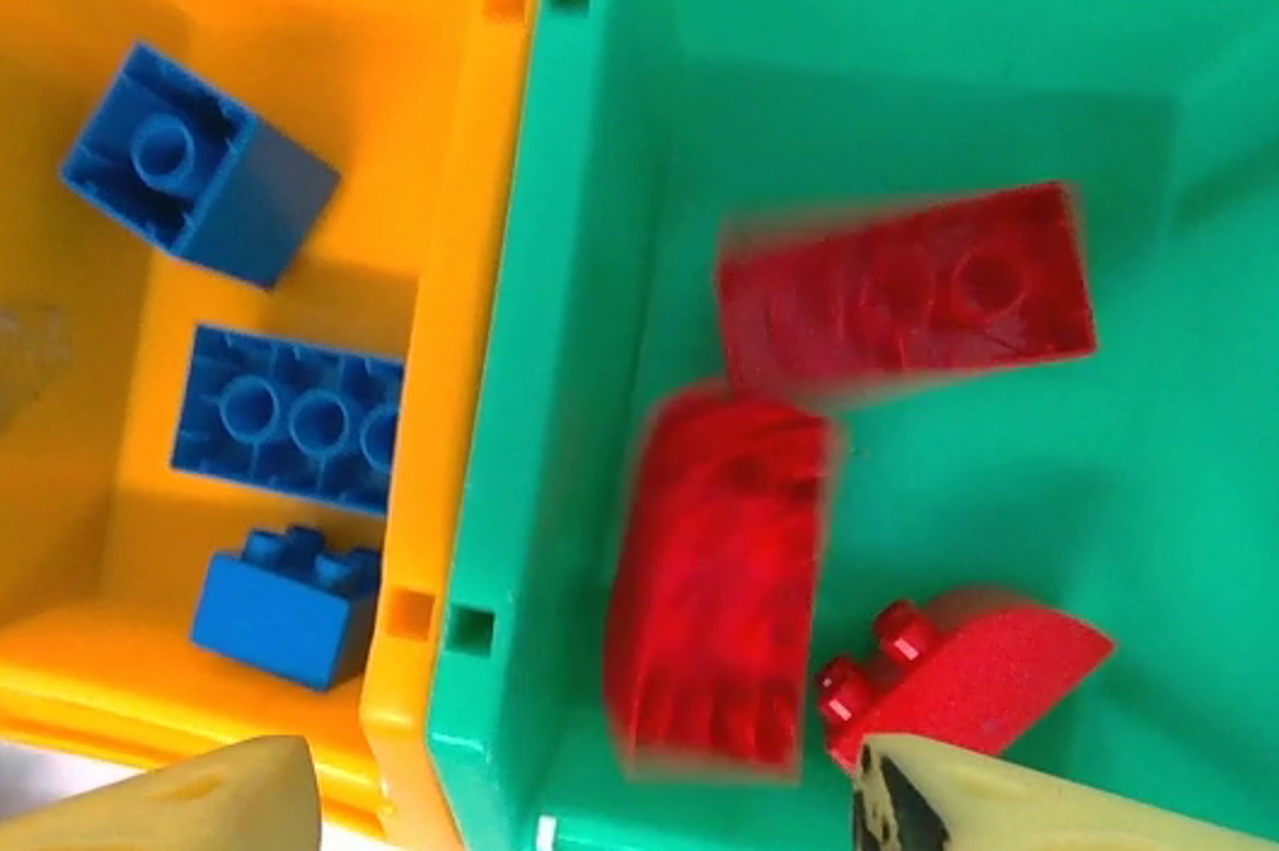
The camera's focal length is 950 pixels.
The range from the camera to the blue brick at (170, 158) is 185 millimetres.
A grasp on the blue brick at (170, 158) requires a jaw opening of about 32 millimetres.
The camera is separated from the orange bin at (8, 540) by 198 millimetres.
